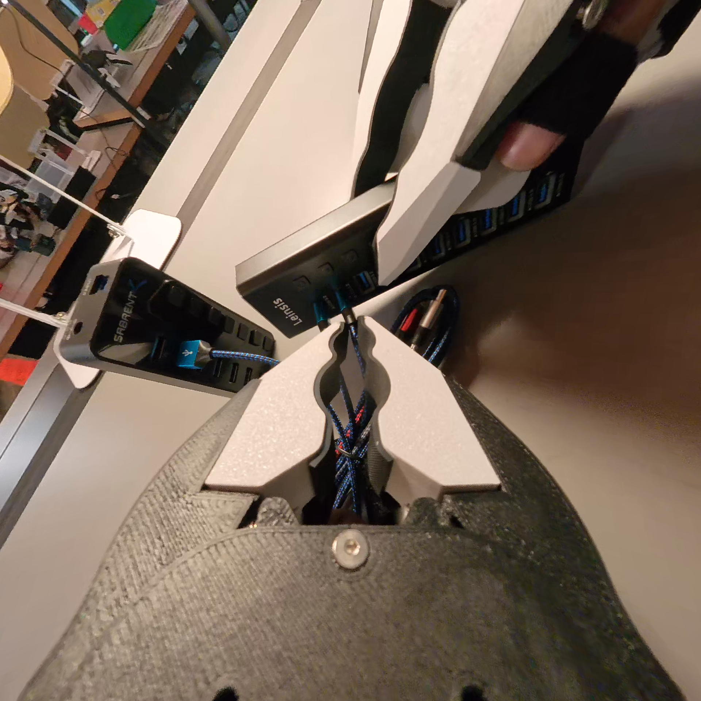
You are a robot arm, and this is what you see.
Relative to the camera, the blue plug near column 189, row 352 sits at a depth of 148mm.
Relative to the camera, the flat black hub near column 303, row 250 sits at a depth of 137mm.
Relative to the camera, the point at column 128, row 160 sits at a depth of 1282mm.
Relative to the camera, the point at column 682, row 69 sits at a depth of 148mm.
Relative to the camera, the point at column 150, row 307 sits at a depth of 140mm.
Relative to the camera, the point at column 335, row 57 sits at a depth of 308mm.
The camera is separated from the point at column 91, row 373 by 330mm.
